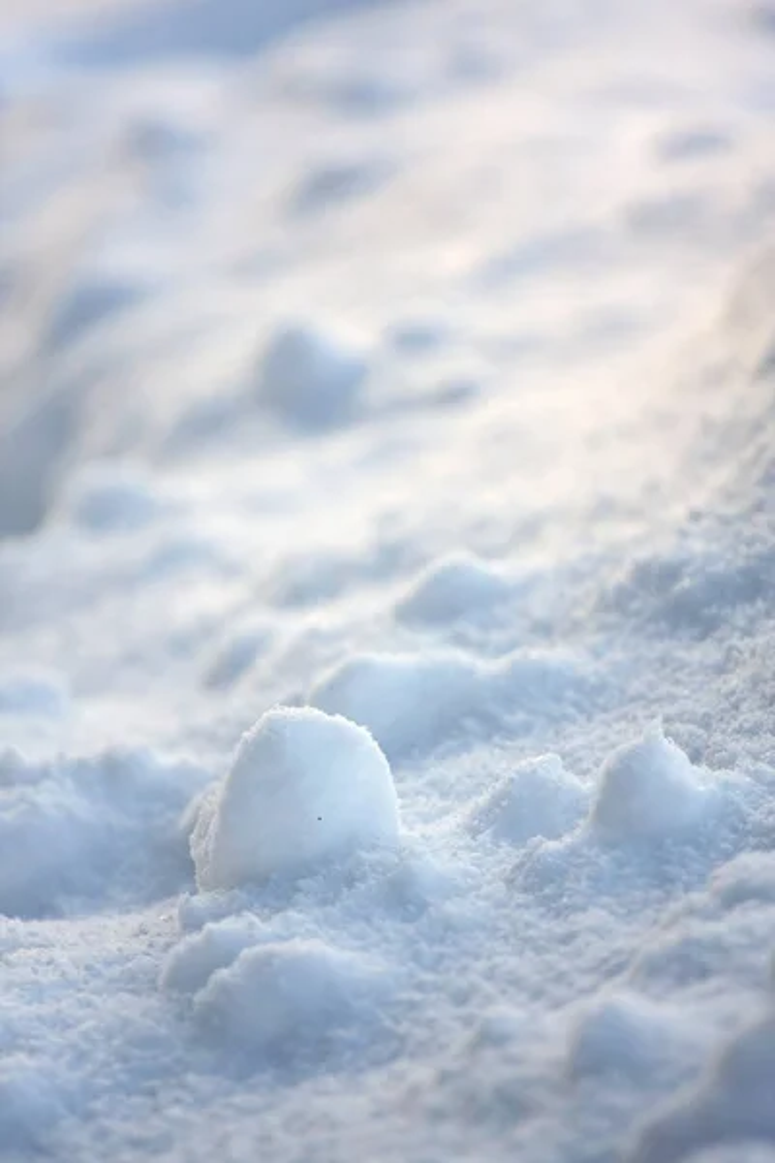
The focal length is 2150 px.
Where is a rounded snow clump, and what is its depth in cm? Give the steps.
Position in the image: (293, 801)
Endpoints: (194, 857), (380, 751)
Size in pixels = √((380 - 194)² + (857 - 751)²) = 214 px
Physical size ≈ 8.5 cm
Distance from the camera = focal length × physical size / size in pixels = 2150 × 8.5 / 214 = 85.4 cm
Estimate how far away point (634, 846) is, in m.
0.817
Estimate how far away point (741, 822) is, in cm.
81.4
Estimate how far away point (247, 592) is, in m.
1.226
